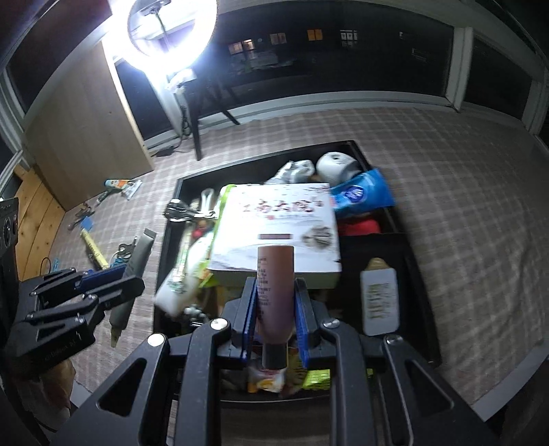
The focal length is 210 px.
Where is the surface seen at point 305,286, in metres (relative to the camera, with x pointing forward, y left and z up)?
(0.111, -0.016, -0.031)

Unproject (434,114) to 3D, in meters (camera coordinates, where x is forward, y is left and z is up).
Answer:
(0.415, -0.464, 0.334)

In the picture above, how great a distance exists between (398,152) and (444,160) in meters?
0.11

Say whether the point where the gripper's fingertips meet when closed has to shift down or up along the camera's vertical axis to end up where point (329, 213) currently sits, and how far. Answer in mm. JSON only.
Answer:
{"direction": "up", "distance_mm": 52}

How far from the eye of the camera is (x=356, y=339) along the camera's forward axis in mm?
69

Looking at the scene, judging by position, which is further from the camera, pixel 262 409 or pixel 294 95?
pixel 294 95

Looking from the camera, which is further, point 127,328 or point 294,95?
point 294,95

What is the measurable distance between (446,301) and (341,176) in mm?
233

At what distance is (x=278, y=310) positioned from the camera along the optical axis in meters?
0.10

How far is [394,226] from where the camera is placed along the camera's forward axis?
0.725 ft

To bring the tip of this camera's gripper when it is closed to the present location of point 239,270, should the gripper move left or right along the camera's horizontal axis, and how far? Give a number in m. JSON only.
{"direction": "left", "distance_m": 0.033}

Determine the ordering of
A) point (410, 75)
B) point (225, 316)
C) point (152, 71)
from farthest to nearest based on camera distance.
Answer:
point (410, 75) → point (152, 71) → point (225, 316)

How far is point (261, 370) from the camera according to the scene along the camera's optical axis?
0.19 metres

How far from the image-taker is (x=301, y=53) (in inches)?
15.49

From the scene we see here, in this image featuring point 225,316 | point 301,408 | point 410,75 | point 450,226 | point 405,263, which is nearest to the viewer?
point 225,316

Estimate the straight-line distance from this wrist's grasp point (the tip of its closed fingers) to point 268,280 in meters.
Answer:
0.03

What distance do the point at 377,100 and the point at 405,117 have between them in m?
0.10

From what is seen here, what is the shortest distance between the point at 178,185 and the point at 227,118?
0.28 m

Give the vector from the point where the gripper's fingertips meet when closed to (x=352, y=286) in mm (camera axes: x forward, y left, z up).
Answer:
(67, -76, -21)

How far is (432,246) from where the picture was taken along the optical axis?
0.24 meters

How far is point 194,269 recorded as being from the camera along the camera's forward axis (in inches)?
9.23

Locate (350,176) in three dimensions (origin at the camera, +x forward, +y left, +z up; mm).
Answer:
(280, -106, 74)

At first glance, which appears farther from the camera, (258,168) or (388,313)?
(258,168)

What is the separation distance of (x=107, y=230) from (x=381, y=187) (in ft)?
1.85

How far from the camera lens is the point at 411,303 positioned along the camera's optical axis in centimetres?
17.7

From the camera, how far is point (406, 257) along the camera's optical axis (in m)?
0.20

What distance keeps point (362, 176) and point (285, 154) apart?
129mm
